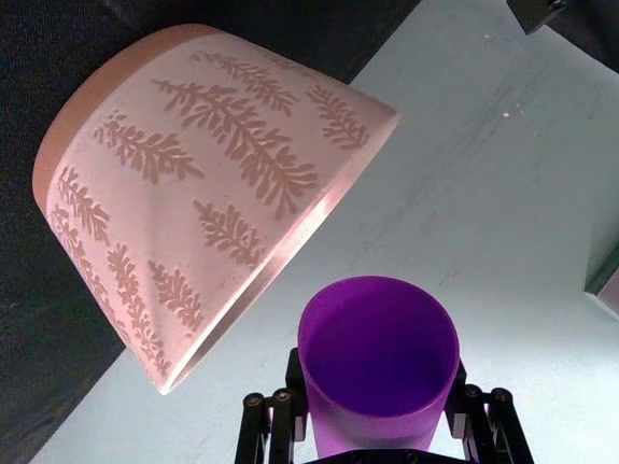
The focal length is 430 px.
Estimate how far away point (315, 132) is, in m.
0.118
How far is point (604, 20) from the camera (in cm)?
63.8
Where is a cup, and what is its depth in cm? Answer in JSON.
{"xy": [377, 361], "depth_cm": 16.5}
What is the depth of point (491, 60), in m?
0.741
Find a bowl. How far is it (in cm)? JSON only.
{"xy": [206, 185], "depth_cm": 11.1}
